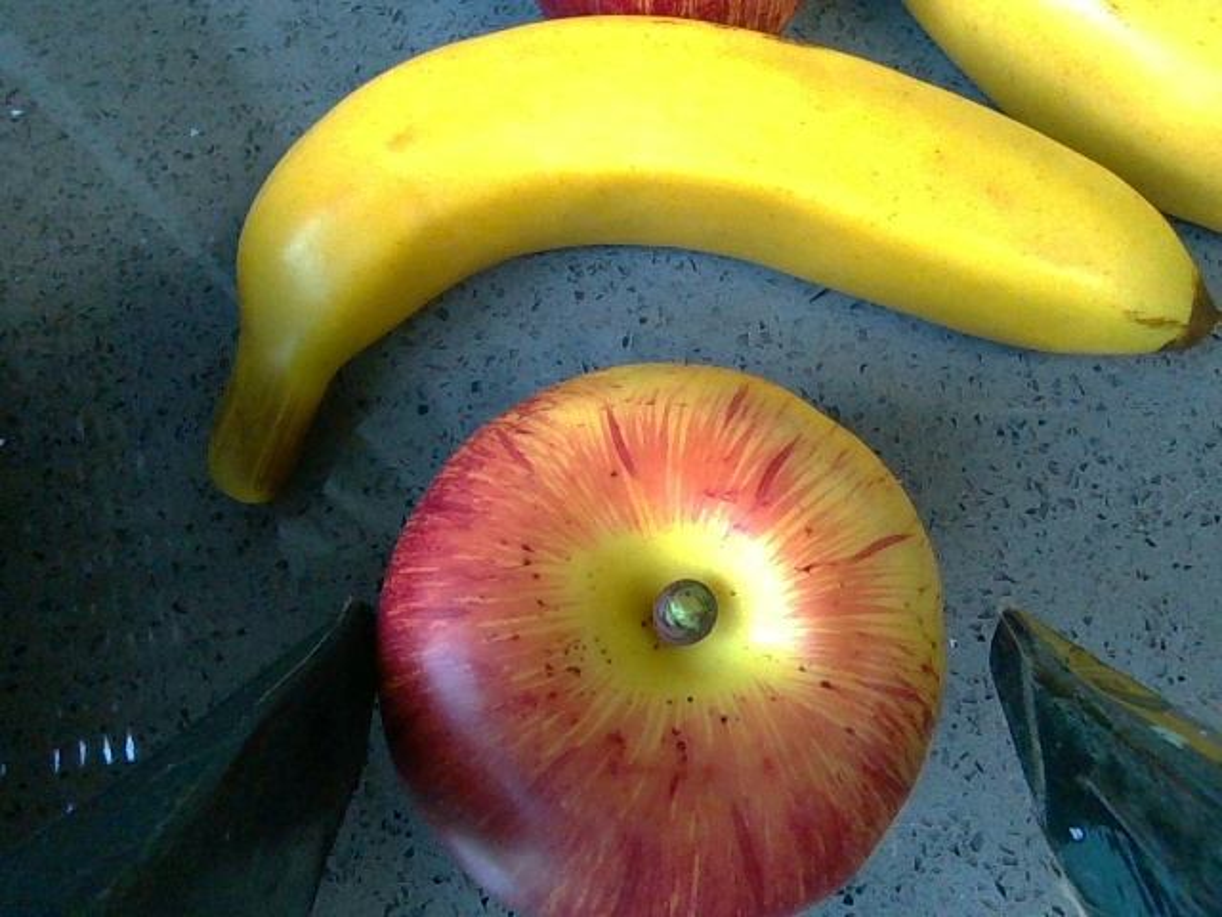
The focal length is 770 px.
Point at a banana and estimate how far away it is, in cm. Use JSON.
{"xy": [804, 161], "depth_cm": 13.3}
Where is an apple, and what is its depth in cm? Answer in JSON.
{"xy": [659, 621], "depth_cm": 8.3}
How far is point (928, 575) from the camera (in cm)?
8.8
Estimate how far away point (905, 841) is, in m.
0.14
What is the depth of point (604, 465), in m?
0.09
